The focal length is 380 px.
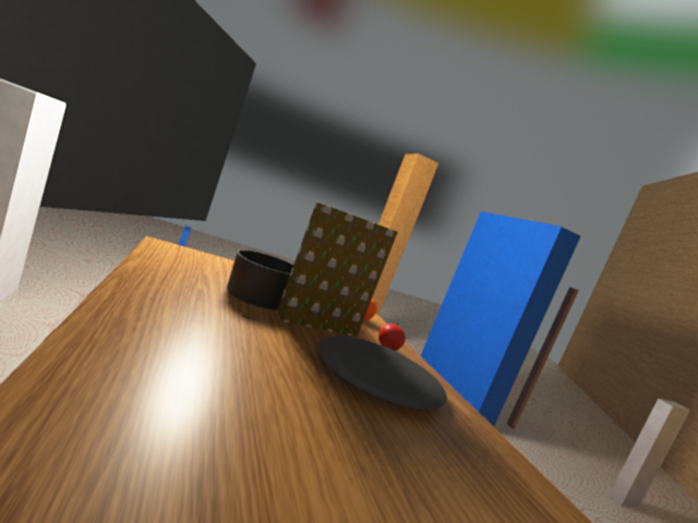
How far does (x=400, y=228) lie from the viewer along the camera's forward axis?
2.887 metres

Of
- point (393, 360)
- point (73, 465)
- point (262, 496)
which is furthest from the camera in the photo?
point (393, 360)

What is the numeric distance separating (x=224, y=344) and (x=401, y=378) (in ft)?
1.170

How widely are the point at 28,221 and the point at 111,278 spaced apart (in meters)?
1.471

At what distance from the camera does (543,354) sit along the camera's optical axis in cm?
238.1

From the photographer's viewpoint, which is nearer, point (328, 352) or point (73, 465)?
point (73, 465)

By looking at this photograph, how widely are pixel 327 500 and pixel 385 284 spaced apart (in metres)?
2.600

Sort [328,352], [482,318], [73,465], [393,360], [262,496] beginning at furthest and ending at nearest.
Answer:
[482,318]
[393,360]
[328,352]
[262,496]
[73,465]

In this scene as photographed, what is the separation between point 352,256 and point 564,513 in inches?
22.69

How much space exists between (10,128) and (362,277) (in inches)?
62.20

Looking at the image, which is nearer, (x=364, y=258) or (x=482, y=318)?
(x=364, y=258)

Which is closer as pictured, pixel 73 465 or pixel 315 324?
pixel 73 465

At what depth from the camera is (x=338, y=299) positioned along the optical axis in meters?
0.881

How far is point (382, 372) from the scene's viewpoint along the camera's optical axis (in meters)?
0.758

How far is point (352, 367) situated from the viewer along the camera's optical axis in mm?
725

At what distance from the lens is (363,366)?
750 millimetres

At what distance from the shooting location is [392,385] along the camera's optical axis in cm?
71.3

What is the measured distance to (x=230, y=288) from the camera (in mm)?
898

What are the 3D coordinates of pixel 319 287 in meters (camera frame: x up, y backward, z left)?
(-0.058, -0.854, 0.068)

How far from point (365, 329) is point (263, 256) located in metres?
0.341

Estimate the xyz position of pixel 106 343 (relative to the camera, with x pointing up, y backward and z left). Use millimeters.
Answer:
(-112, -510, 329)

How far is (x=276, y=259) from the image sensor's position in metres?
1.027

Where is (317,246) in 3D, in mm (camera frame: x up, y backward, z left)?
(32, -827, 68)
